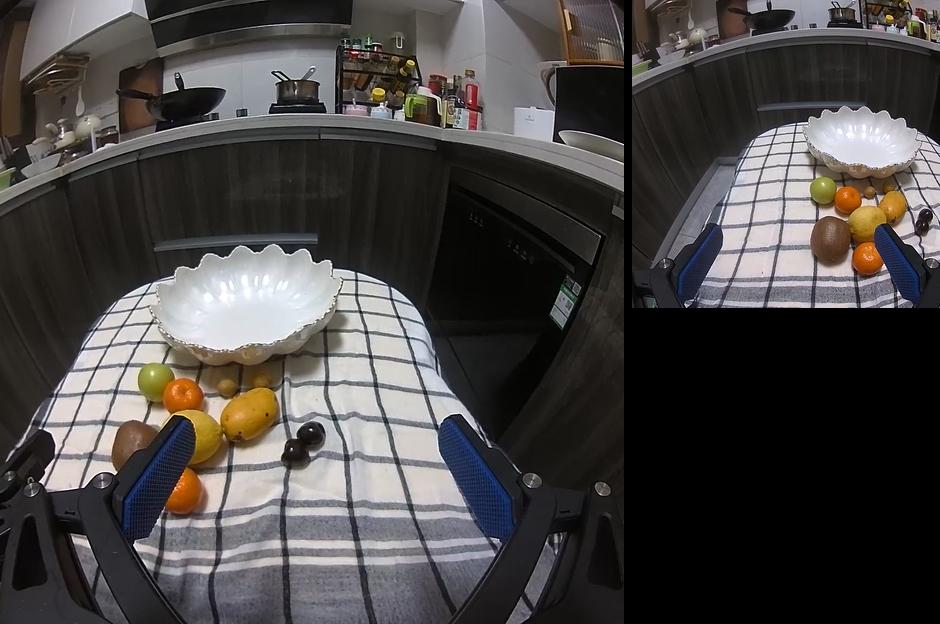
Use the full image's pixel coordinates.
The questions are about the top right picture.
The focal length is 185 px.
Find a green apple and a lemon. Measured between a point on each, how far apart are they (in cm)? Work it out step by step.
Green apple: pixel (823, 190), depth ≈ 31.3 cm
Lemon: pixel (866, 223), depth ≈ 23.8 cm
Offset in the image plane ≈ 6.5 cm
Depth offset = 31.3 − 23.8 = 7.5 cm
Straight-line distance = √(offset in the image plane² + depth offset²) = √(6.5² + 7.5²) = 9.9 cm
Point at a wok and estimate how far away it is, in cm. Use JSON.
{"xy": [770, 17], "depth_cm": 76.3}
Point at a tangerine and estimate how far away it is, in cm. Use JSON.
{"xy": [866, 258], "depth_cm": 20.8}
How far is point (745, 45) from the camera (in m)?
0.727
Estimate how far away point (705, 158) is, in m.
1.105
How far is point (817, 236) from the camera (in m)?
0.238
